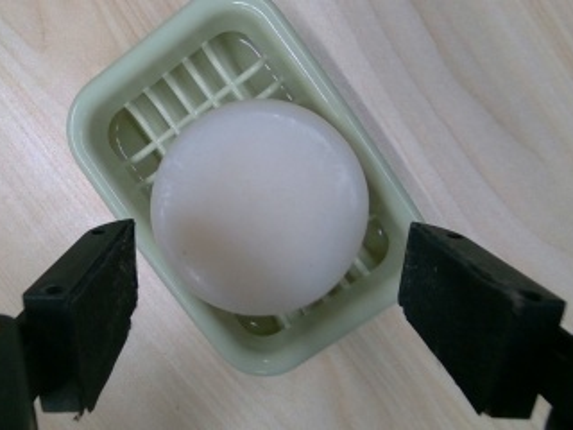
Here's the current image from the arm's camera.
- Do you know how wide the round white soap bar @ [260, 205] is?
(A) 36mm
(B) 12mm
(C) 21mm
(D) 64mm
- (D)
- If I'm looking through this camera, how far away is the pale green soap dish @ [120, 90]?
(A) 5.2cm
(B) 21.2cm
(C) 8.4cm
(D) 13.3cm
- (D)
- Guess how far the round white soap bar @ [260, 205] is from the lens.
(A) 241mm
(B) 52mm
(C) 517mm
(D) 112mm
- (D)
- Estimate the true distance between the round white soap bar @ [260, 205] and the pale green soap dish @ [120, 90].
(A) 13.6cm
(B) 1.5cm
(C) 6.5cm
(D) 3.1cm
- (C)
